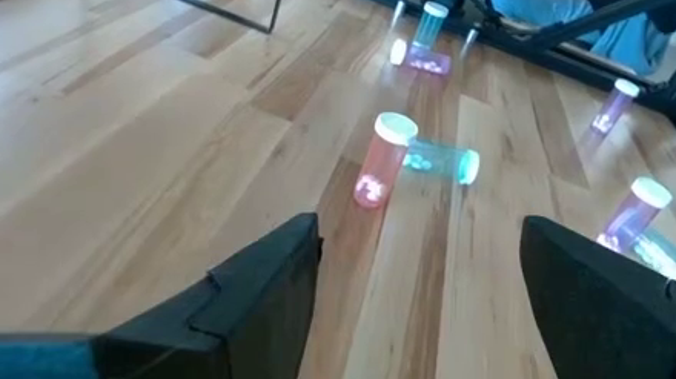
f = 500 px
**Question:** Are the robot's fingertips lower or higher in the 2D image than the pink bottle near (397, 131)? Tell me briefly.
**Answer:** In the 2D image, the robot's fingertips appear lower than the pink bottle near (397, 131).

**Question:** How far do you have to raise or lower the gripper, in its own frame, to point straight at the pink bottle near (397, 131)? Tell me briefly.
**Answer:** It's 1.4 inches down in the gripper's frame.

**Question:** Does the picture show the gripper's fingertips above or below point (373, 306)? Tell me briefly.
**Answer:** The gripper's fingertips appear above point (373, 306) in the picture.

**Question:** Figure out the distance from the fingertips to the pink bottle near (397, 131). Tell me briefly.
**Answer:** 7.7 inches.

